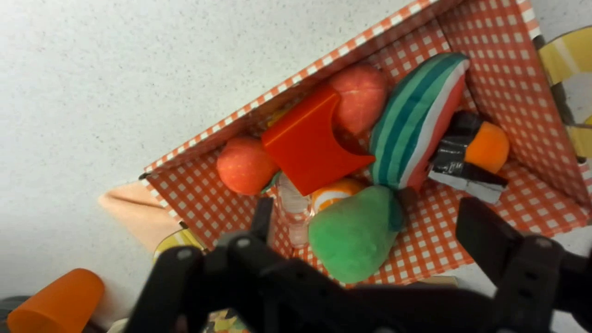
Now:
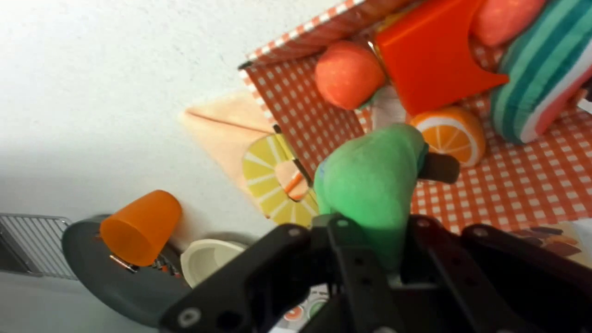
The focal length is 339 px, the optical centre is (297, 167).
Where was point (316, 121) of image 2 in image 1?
[224, 209]
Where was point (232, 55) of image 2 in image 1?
[152, 144]
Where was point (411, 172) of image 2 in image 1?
moved
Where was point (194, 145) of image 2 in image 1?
[115, 223]
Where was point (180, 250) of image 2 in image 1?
[103, 329]
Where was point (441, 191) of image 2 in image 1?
hidden
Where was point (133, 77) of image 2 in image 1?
[50, 161]
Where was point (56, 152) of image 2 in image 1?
out of view
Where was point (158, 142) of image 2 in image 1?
[78, 222]
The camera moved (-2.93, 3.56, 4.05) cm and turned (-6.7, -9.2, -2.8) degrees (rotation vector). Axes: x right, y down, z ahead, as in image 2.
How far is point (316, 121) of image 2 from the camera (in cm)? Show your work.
In image 1: (224, 209)
Lens distortion: small
With the camera's turn undone = (224, 209) rotated by (6.7, 9.2, 2.8) degrees = (279, 166)
Parallax in y = 166 − 121 = 45 px
Pixels from centre = 166 − 167 = -1 px
Depth = (focal length × move down − pixels from centre × move ahead) ÷ parallax = (339 × 3.56 − (-1) × 4.05) ÷ 45 = (1206.84 − (-4.05)) ÷ 45 = 1210.89 ÷ 45 = 26.9 cm
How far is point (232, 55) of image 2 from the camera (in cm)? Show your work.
In image 1: (152, 144)
Lens distortion: small
With the camera's turn undone = (152, 144) rotated by (6.7, 9.2, 2.8) degrees = (213, 100)
Parallax in y = 100 − 55 = 45 px
Pixels from centre = 100 − 167 = -67 px
Depth = (focal length × move down − pixels from centre × move ahead) ÷ parallax = (339 × 3.56 − (-67) × 4.05) ÷ 45 = (1206.84 − (-271.35)) ÷ 45 = 1478.19 ÷ 45 = 32.8 cm
